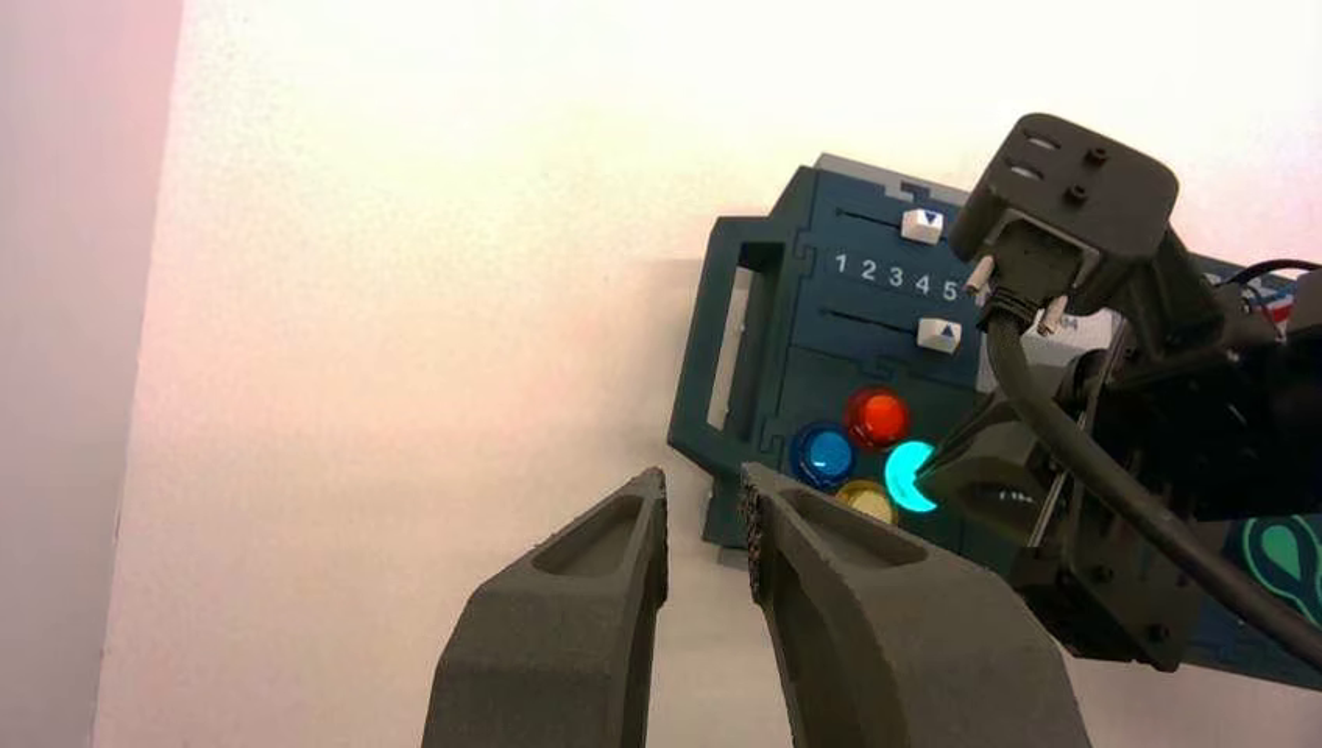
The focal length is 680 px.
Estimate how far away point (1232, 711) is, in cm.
41.0
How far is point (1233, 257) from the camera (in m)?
0.48
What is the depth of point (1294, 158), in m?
0.51
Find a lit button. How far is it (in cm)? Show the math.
Location: (909, 474)
Opposite edges: (907, 441), (911, 512)
Apparent span = sqrt((911 - 907)^2 + (512 - 441)^2) = 71 px
Actual span: about 3.3 cm
Distance from the camera = focal length * actual span / apparent span = 680 * 3.3 / 71 = 31.6 cm
